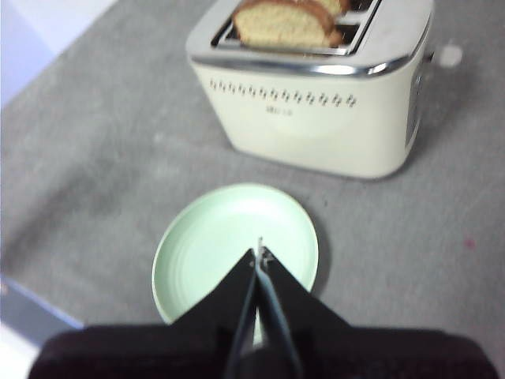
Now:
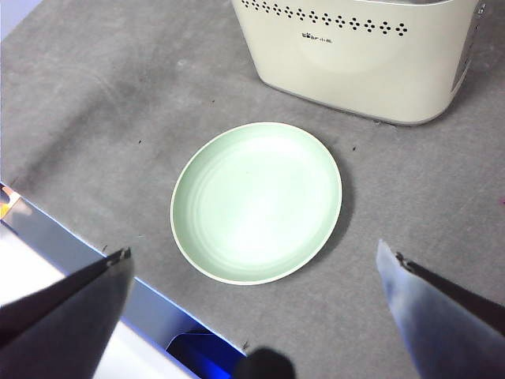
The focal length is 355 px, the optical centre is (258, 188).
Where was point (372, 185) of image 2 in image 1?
[346, 237]
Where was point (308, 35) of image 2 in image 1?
[272, 110]
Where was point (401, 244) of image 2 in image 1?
[379, 291]
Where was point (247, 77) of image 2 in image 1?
[221, 146]
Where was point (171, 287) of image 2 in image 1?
hidden
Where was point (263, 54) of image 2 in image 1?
[234, 125]
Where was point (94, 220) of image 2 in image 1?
[74, 296]
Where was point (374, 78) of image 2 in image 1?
[335, 140]
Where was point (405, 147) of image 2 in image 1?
[372, 199]
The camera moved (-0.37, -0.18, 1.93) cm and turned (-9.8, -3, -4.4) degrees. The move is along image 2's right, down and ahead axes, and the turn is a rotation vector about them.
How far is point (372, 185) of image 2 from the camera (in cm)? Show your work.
Match in image 1: (346, 237)
Lens distortion: small
Without the rotation = (346, 237) rotated by (9.8, 3, 4.4) degrees = (363, 184)
Disparity in x = 363 − 372 = -9 px, too small to triangulate
Depth by eye ≈ 39.3 cm
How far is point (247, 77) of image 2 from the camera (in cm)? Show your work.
Match in image 1: (221, 146)
Lens distortion: small
Without the rotation = (221, 146) rotated by (9.8, 3, 4.4) degrees = (245, 81)
Disparity in y = 81 − 77 = 4 px, too small to triangulate
Depth by eye ≈ 51.7 cm
